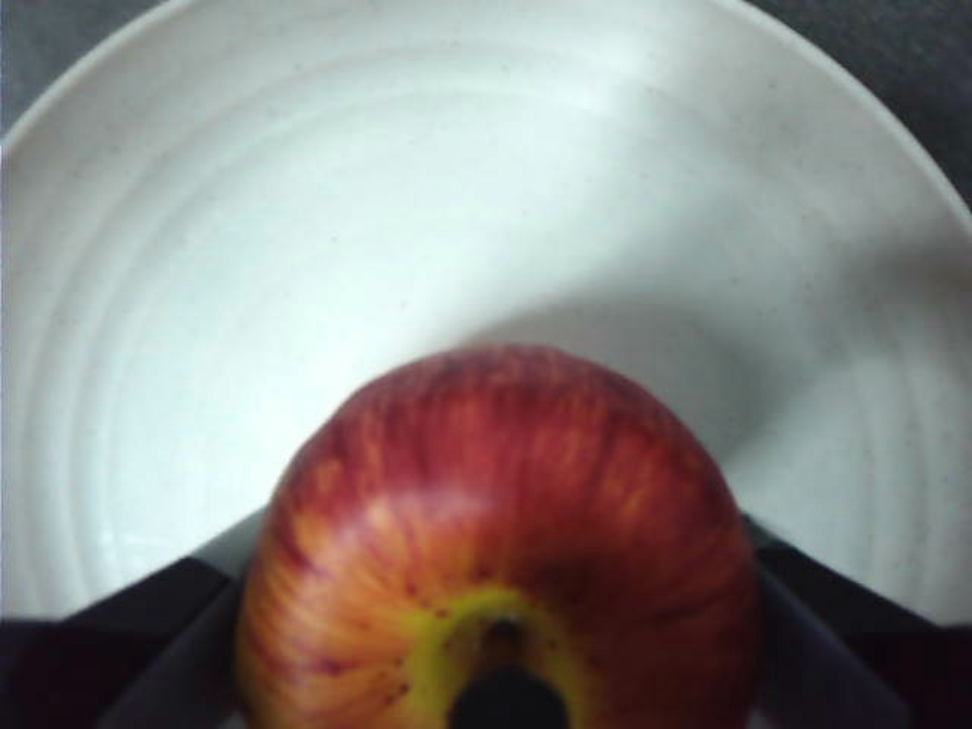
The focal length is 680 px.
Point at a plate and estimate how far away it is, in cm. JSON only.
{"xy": [381, 228], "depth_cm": 13.2}
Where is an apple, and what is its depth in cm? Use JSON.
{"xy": [500, 518], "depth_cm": 7.2}
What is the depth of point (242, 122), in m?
0.12
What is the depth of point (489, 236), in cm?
13.0
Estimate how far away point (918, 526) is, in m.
0.13
